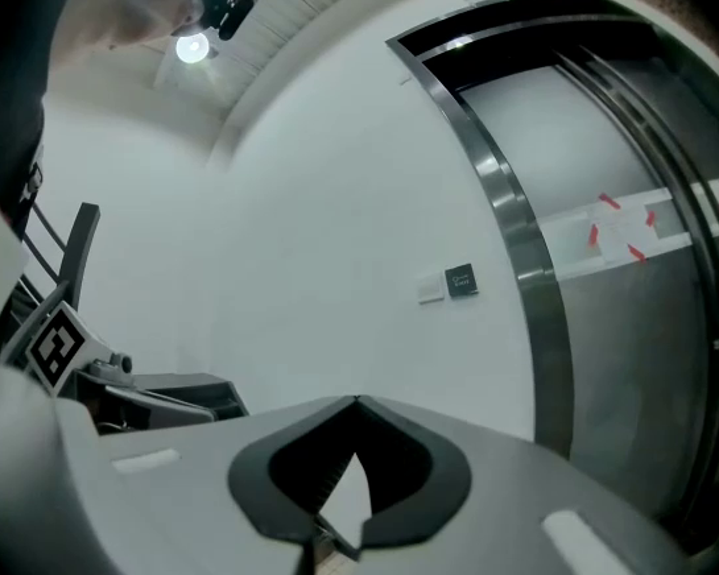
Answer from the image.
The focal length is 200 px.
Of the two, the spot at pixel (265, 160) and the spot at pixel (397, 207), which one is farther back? That's the spot at pixel (265, 160).
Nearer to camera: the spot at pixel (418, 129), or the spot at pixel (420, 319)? Pretty sure it's the spot at pixel (420, 319).
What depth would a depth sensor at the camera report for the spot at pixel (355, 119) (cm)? It's about 99.8 cm away.
